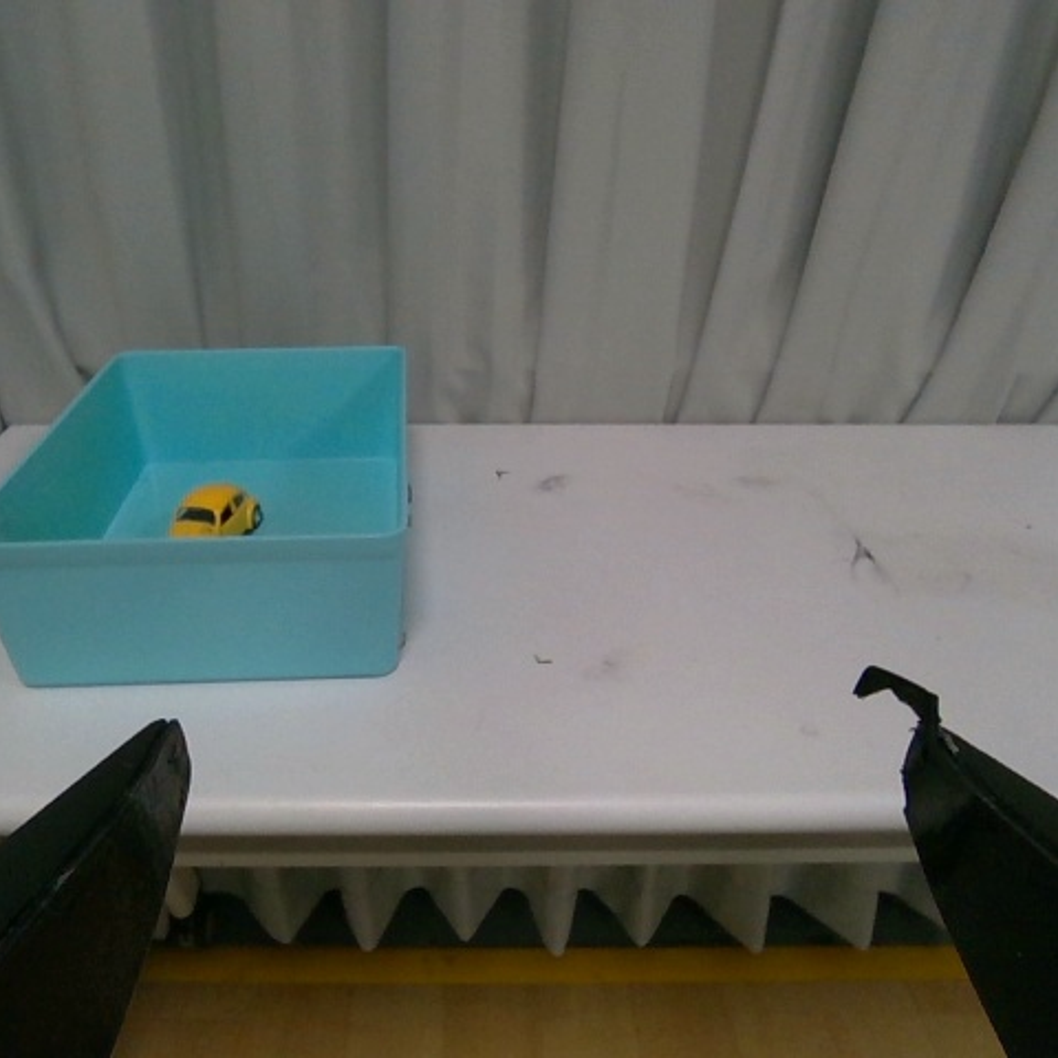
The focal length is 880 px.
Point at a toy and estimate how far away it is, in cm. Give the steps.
Pixel: (217, 508)
Edge pixels: (177, 510), (261, 510)
Size in pixels = 261 − 177 = 84 px
Physical size ≈ 5.7 cm
Depth = focal length × physical size ÷ size in pixels = 880 × 5.7 ÷ 84 = 59.7 cm
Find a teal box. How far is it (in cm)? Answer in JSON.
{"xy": [100, 512], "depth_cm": 63.1}
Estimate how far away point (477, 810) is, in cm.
42.4
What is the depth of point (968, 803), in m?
0.088
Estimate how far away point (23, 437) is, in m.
0.801
